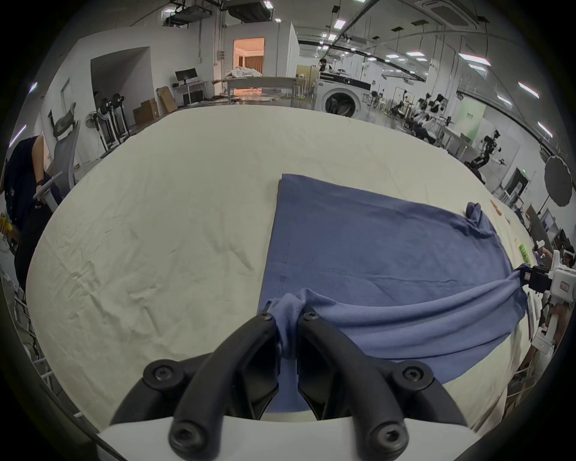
The distance between the lens and point (221,247) is 18.4 cm.
The z-distance from the camera to point (340,190) is 26.4 cm.
The estimated depth of point (252,194) from the camera is 24.5 cm.
The z-distance from the camera to point (292,220) is 21.7 cm.
Of point (227,113) and point (152,237), the lower depth value goes to point (152,237).
Judging by eye, point (350,129) is 55.3 cm from the camera.
The distance separating point (340,190) and point (227,113) is roughly 65.6 cm.
